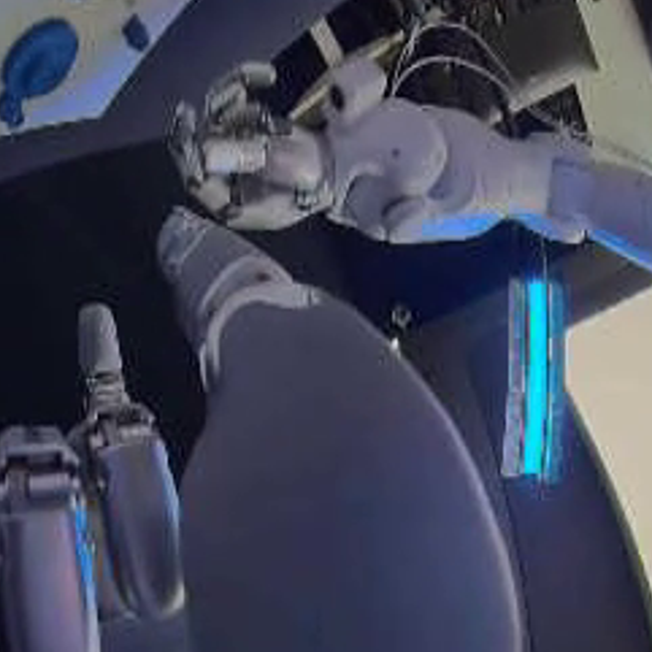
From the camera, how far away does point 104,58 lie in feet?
0.870

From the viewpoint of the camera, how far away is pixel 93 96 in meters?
0.302

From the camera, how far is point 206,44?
1.378 ft

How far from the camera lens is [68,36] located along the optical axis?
190mm

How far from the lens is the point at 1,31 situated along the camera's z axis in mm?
141

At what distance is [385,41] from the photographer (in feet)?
4.677

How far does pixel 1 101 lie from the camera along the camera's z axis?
0.182m
